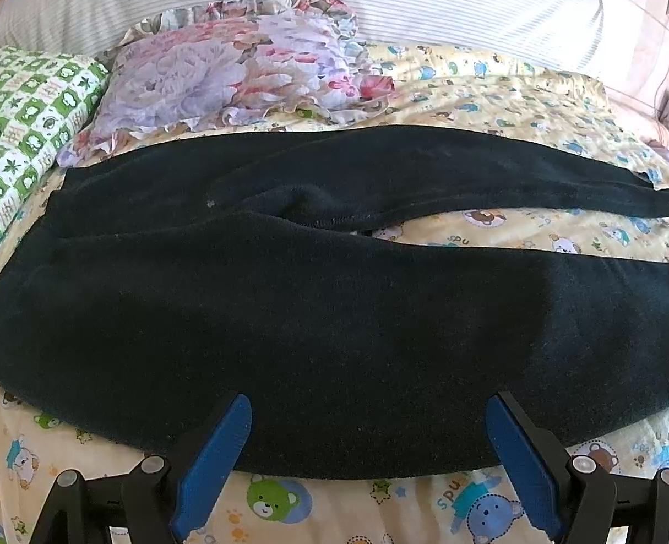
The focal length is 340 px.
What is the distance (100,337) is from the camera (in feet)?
0.54

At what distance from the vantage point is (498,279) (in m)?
0.18

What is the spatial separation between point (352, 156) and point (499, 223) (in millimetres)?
139

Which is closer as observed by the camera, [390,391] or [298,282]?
[390,391]

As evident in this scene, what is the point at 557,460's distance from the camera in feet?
0.20

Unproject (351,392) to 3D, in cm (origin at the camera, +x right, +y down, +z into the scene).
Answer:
(0.7, 5.5, 14.8)

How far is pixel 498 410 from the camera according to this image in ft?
0.30

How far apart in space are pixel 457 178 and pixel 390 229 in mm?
79

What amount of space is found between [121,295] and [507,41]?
0.79m

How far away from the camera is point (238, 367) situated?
0.517ft

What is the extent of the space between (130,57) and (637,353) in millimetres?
699

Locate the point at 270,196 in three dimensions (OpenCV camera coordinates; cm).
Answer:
(-4.9, -5.8, 25.2)

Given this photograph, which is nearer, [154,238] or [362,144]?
[154,238]

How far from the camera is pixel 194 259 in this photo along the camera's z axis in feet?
0.67

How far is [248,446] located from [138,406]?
0.208 feet

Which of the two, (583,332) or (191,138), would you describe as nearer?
(583,332)

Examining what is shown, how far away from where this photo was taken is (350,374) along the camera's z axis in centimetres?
15.4

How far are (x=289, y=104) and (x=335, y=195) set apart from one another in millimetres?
208

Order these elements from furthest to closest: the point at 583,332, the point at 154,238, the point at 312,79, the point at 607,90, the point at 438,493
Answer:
the point at 607,90
the point at 312,79
the point at 154,238
the point at 583,332
the point at 438,493

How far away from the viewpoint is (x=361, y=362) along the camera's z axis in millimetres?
158

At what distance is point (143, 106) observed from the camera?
1.182ft

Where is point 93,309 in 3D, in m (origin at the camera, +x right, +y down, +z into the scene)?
(-0.157, 0.020, 0.178)

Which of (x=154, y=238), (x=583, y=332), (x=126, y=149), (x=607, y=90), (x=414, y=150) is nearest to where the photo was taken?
(x=583, y=332)
